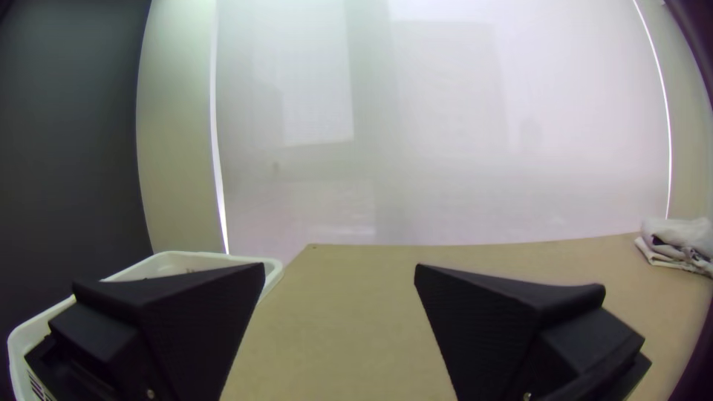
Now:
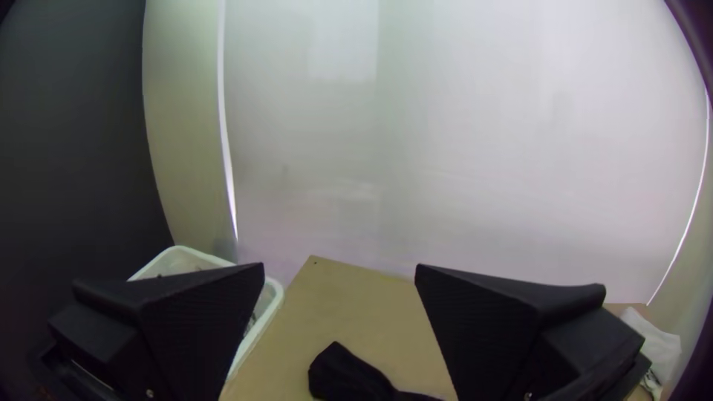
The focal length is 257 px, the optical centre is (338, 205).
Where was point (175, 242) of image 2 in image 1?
hidden
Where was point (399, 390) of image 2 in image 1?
hidden
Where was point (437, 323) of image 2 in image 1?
on the gripper
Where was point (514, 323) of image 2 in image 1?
on the gripper
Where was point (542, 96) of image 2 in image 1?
[492, 47]
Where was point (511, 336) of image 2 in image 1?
on the gripper
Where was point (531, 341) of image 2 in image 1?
on the gripper
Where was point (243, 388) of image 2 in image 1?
hidden
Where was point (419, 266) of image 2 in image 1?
on the gripper
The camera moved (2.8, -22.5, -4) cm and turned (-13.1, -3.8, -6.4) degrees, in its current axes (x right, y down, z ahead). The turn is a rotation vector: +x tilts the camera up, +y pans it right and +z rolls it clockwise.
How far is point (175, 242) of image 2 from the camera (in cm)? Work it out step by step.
Same point in image 1: hidden, so can't triangulate
Estimated depth ≈ 118.6 cm
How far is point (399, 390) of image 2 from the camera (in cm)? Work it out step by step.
Same point in image 1: hidden, so can't triangulate
Estimated depth ≈ 32.6 cm
